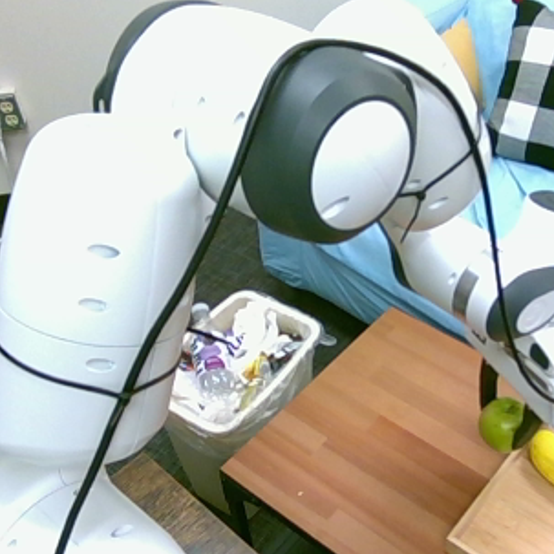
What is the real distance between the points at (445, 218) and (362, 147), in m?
0.210
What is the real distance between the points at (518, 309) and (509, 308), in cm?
1.0
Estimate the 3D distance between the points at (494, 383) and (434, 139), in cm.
53.2
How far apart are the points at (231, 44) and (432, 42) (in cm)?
13.3
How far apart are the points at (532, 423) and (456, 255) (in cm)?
27.2
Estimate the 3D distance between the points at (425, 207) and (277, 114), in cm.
20.6
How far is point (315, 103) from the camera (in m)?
0.354
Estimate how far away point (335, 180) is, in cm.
36.4
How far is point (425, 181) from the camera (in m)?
0.508
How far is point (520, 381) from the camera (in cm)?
87.9
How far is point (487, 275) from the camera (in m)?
0.716
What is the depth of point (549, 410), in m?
0.837
